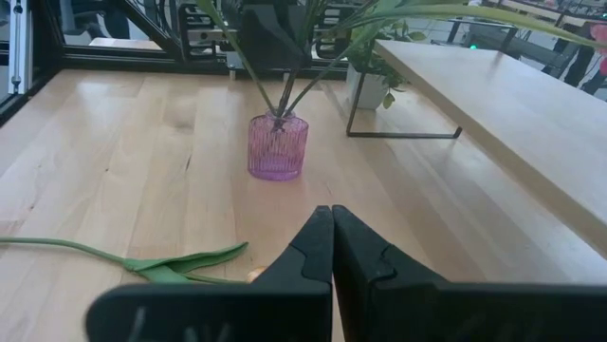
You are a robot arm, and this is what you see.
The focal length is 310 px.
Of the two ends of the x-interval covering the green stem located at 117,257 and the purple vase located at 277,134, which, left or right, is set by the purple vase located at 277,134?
right

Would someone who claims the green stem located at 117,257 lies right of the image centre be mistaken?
yes

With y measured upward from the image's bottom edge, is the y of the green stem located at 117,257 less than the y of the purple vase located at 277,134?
yes

